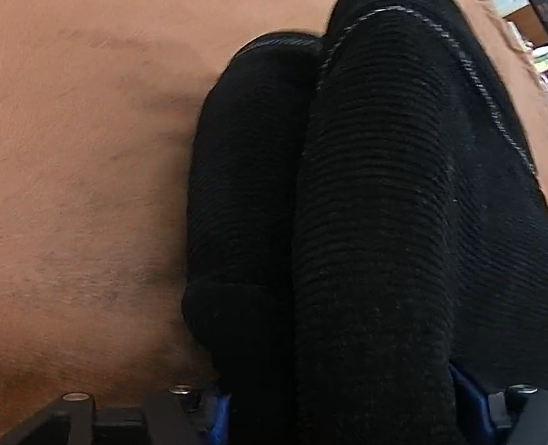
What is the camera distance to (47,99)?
0.181m

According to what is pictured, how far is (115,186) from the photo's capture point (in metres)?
0.191

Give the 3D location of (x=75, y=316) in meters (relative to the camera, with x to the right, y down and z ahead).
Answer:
(-0.070, 0.031, 0.157)

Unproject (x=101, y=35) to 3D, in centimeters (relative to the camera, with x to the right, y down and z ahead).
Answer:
(-8.5, -8.9, 21.3)

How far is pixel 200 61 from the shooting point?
0.258 metres

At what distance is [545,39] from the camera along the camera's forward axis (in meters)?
2.289

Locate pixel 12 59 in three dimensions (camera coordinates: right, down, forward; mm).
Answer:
(-110, -68, 174)

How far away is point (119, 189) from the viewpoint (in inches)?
7.53

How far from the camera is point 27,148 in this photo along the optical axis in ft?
0.549

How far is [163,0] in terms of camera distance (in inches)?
10.03

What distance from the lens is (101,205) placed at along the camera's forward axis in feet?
0.599

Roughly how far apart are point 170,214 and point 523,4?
279.1 cm

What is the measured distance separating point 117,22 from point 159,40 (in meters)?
0.026

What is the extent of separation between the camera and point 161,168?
211 millimetres

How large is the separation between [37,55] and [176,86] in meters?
0.076
